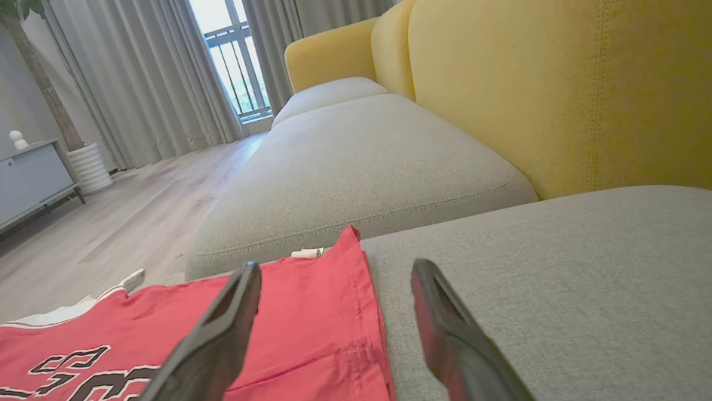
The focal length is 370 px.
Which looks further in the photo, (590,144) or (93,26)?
(93,26)

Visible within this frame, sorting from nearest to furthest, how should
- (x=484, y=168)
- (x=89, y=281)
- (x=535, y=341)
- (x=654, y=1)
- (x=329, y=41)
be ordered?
(x=535, y=341), (x=654, y=1), (x=484, y=168), (x=89, y=281), (x=329, y=41)

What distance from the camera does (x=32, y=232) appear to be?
7.300ft

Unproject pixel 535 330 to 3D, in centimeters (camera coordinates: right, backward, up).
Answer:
(10.6, -21.8, -7.7)

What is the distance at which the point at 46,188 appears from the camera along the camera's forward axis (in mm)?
2304

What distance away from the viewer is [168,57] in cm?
332.2

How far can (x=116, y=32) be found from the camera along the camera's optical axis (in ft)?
10.404

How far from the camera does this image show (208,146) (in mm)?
3572

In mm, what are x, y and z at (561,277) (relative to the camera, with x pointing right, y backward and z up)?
(142, -260, -53)

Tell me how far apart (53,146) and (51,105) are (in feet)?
1.711

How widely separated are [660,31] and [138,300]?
24.42 inches

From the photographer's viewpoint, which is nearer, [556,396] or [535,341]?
[556,396]

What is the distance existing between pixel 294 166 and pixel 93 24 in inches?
138.56

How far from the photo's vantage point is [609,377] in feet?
0.595

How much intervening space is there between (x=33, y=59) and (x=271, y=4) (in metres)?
1.873

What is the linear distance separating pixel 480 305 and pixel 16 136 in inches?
129.07

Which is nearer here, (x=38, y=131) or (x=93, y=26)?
(x=38, y=131)

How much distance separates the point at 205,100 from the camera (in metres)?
3.461

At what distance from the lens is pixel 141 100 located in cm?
335.3

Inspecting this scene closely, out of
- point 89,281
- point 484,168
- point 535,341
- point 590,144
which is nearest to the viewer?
point 535,341

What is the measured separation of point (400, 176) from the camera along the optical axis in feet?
1.933

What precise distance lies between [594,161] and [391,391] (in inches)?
17.72

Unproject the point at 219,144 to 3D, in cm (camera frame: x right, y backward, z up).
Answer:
(-132.1, -357.7, 53.6)
